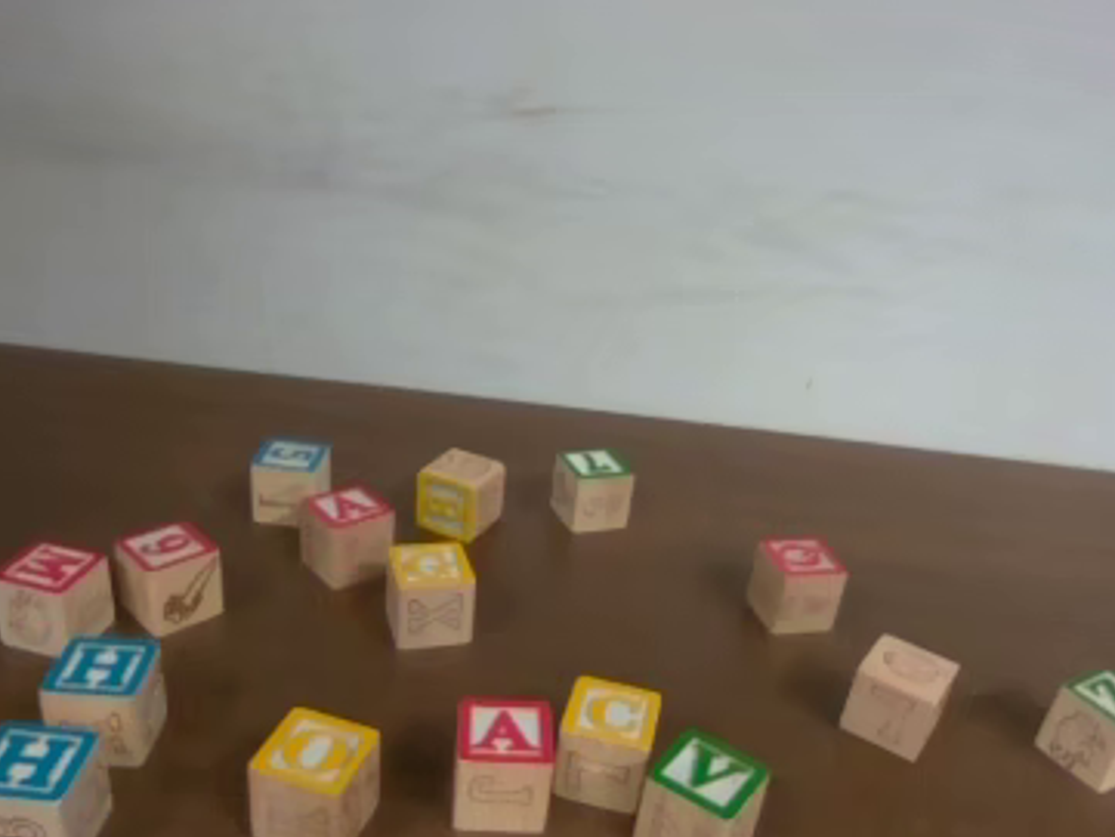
1. Is less or more of the red-lettered cube at [347, 523] found on the photo's right half than on its left half?
A: less
B: more
A
2. Which is safer from a crop that removes the bottom part of the photo, the block at [313, 770] or the red-lettered cube at [347, 523]?
A: the red-lettered cube
B: the block
A
3. If you read the image row by row starting at the bottom edge, which of the red-lettered cube at [347, 523] or the block at [313, 770] comes up first?
A: the block
B: the red-lettered cube
A
